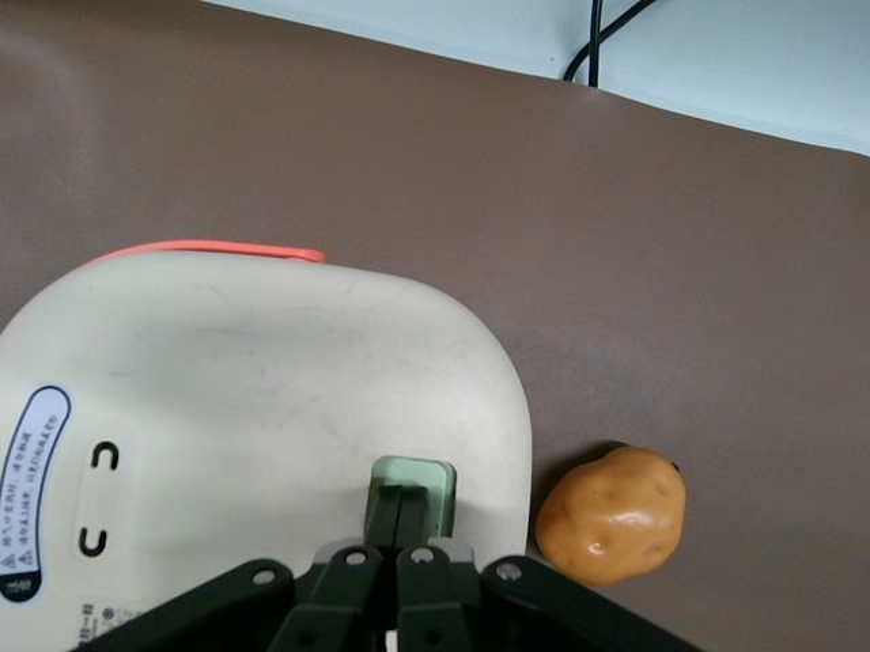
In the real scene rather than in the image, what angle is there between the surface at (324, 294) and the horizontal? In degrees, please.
29
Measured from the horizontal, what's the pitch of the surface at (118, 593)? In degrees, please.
2
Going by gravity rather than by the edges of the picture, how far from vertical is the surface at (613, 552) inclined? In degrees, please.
77
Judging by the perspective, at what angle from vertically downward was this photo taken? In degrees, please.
6
